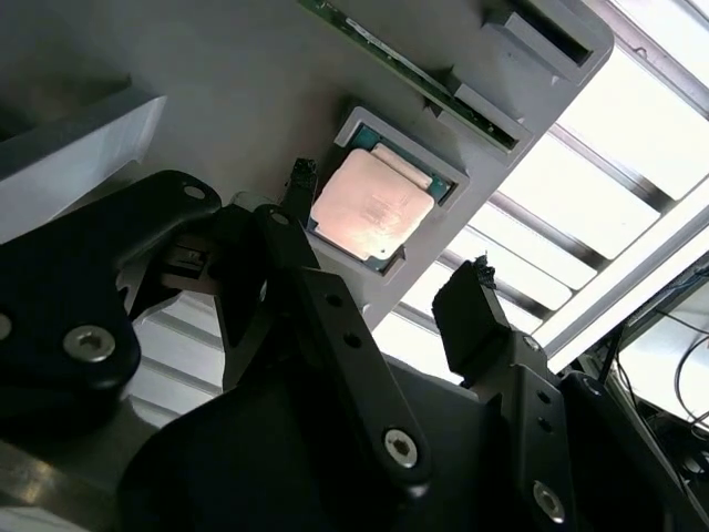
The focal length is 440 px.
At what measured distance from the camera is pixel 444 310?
146mm

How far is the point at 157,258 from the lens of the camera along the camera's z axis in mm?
95

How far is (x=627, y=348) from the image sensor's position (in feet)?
3.931

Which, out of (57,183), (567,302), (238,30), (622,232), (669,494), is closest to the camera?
(669,494)

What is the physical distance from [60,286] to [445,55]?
0.154 metres

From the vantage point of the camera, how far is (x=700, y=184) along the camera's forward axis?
20.3 centimetres

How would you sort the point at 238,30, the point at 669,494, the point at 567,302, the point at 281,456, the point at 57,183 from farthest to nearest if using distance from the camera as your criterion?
the point at 567,302, the point at 238,30, the point at 57,183, the point at 669,494, the point at 281,456

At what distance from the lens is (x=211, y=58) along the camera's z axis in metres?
0.171

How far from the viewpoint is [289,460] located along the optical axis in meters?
0.062

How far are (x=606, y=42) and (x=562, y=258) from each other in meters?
0.109

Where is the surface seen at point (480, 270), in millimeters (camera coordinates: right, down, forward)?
(42, 2, 143)

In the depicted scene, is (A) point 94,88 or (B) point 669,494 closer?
(B) point 669,494

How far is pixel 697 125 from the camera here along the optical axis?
0.188 metres

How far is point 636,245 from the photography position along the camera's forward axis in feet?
0.724

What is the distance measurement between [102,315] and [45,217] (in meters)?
0.092

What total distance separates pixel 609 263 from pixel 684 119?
75 millimetres

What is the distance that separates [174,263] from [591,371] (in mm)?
1152

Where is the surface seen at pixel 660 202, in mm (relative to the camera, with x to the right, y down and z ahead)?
(148, -30, 209)

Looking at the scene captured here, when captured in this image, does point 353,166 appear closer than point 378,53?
No

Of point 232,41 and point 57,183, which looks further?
point 232,41

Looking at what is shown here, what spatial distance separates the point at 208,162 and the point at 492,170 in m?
0.125

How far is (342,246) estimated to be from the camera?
7.88 inches

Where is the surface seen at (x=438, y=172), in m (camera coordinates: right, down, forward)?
(0.036, -0.038, 0.184)
